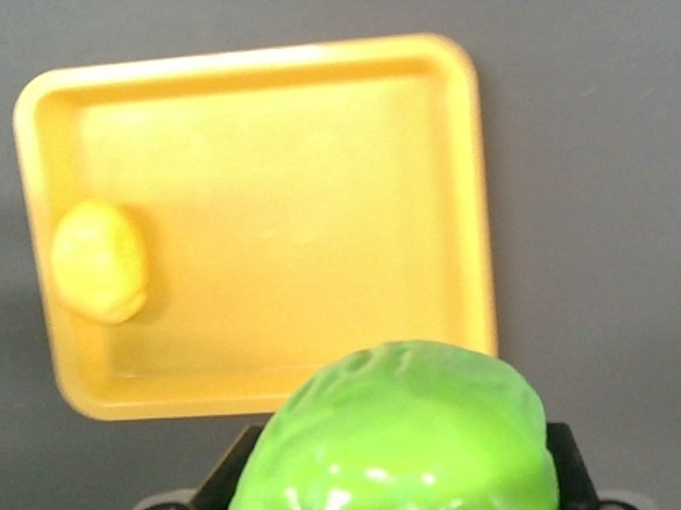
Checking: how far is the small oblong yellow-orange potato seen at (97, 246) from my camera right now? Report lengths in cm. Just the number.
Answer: 44.7
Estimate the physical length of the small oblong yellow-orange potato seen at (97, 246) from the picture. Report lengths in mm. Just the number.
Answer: 88
